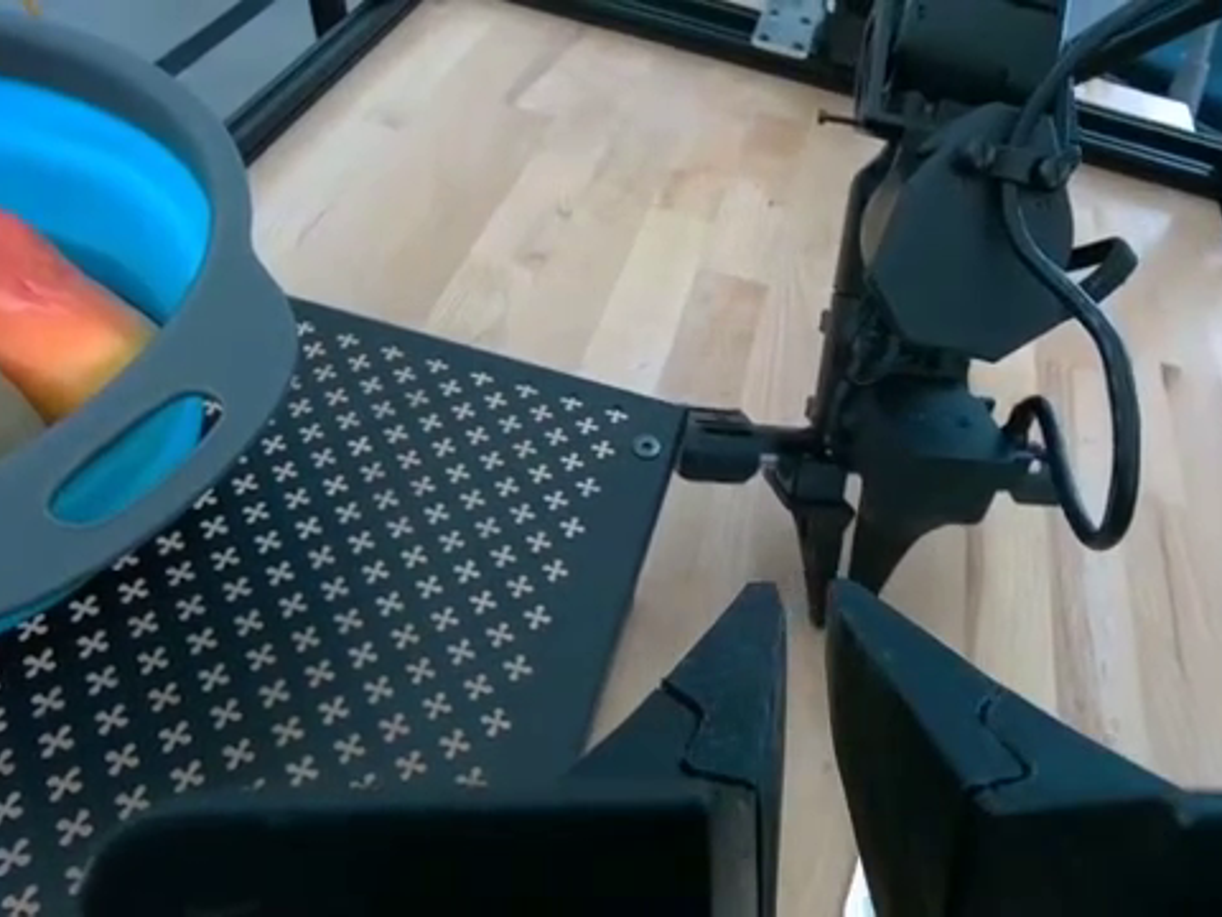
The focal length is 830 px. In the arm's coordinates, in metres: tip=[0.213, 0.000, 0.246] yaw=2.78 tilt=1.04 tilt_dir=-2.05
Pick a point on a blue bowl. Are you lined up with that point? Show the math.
Blue bowl: at (57, 131)
Spot straight below the gripper: below the image
Offset right in the image ~ -0.192 m
Offset up in the image ~ 0.168 m
Image right, in the arm's axes = (cos(yaw), sin(yaw)) = (cos(2.78), sin(2.78)) = (-0.935, 0.354)
Image up, in the arm's axes = (-sin(yaw), cos(yaw)) = (-0.354, -0.935)
Move = offset right * image right + offset up * image up = -0.192 * (-0.935, 0.354) + 0.168 * (-0.354, -0.935) = (0.120, -0.225) m
Target = tip + move = (0.213, 0.000) + (0.120, -0.225) = (0.333, -0.225) m
Distance to move = sqrt(0.120**2 + (-0.225)**2) = 0.255 m
Lined up (within 0.02 m)? 0.255 >= 0.02, so no
